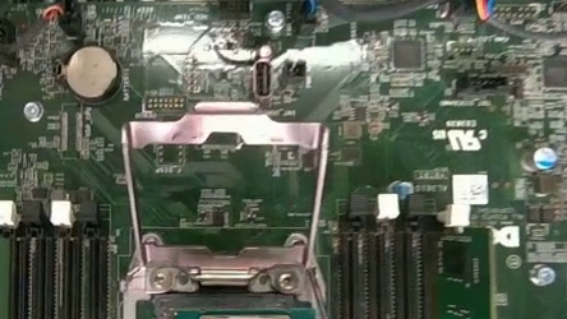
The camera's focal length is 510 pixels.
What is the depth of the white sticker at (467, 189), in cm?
19.8
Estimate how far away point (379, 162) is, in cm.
19.4
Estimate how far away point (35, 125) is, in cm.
19.7
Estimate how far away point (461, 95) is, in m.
0.195
